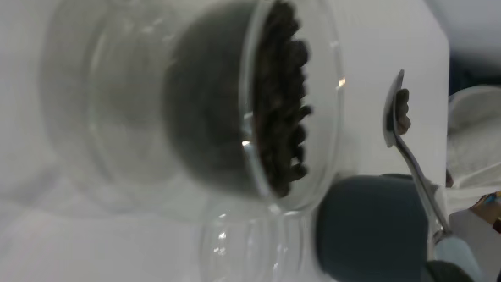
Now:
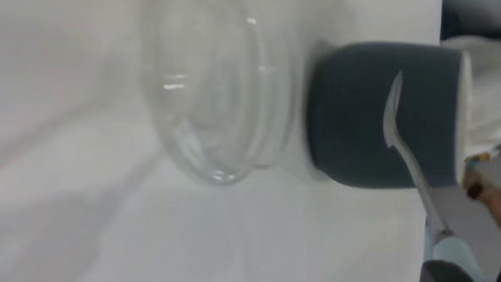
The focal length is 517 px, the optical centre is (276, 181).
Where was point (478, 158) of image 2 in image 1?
[495, 195]
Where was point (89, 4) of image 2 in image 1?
[160, 249]
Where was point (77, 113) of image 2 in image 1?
out of view
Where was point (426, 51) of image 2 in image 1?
[402, 192]
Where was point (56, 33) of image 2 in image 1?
[143, 277]
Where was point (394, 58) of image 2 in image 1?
[377, 199]
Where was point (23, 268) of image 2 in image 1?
out of view
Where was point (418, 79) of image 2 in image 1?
[395, 218]
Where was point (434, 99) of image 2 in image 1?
[407, 236]
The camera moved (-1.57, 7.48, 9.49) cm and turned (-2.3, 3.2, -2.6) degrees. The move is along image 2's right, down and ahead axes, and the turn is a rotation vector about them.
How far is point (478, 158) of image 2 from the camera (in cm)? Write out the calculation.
Same point in image 1: (495, 195)
Lens distortion: small
Corrected for the turn = (495, 195) rotated by (2.3, -3.2, 2.6) degrees = (461, 183)
Shift in y = 183 − 158 = 25 px
Pixels from centre = 183 − 181 = 2 px
Depth = (focal length × move down − pixels from centre × move ahead) / shift = (517 × 7.48 − 2 × 9.49) / 25 = (3867.16 − 18.98) / 25 = 3848.18 / 25 = 153.9 cm
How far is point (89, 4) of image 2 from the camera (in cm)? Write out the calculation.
Same point in image 1: (160, 249)
Lens distortion: small
Corrected for the turn = (160, 249) rotated by (2.3, -3.2, 2.6) degrees = (127, 223)
Shift in y = 223 − 4 = 219 px
Pixels from centre = 223 − 181 = 42 px
Depth = (focal length × move down − pixels from centre × move ahead) / shift = (517 × 7.48 − 42 × 9.49) / 219 = (3867.16 − 398.58) / 219 = 3468.58 / 219 = 15.8 cm
